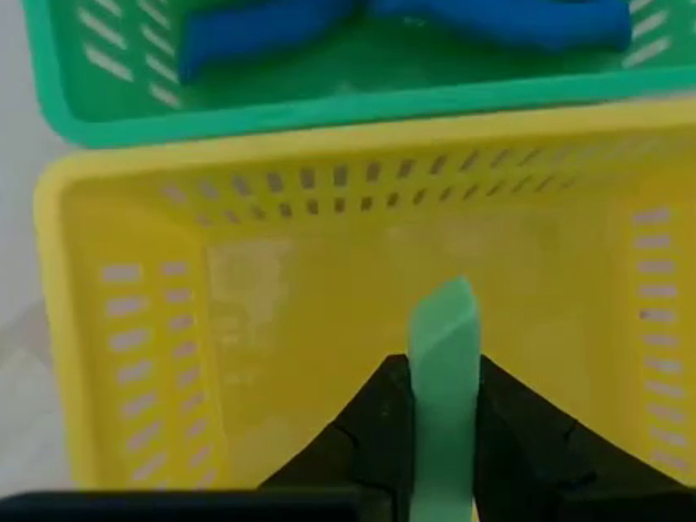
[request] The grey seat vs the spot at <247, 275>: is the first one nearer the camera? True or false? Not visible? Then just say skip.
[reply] skip
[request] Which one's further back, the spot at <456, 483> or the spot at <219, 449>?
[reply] The spot at <219, 449>.
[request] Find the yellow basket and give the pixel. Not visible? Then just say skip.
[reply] <181, 375>
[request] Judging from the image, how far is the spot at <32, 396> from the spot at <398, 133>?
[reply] 131 millimeters.
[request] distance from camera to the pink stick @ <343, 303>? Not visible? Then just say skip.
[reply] skip
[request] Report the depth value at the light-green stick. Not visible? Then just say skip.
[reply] 88 millimeters.
